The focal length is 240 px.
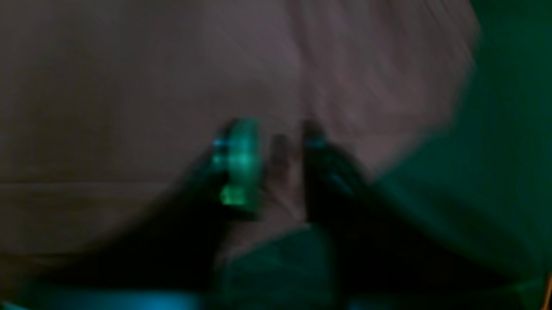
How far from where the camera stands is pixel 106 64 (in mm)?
181

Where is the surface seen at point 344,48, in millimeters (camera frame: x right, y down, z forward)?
(49, -77, 170)

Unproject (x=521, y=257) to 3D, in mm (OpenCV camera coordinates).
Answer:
(207, 87, 197)

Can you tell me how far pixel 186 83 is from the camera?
0.18 metres

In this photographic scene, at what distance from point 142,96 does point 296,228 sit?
0.526 ft

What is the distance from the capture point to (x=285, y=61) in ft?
0.57

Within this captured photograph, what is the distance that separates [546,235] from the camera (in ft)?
0.63

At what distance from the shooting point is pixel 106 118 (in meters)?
0.19

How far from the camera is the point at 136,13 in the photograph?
17.2 centimetres

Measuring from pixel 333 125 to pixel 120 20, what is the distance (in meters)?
0.18

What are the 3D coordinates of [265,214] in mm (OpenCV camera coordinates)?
(-9, 47, 188)

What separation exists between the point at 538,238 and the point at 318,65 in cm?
23.2

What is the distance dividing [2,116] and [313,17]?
0.872 feet

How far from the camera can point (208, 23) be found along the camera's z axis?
0.561 ft

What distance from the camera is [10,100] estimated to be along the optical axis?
191 mm

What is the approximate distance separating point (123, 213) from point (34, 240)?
94 mm

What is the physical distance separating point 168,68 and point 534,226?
1.049ft

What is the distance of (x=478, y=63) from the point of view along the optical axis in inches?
6.65
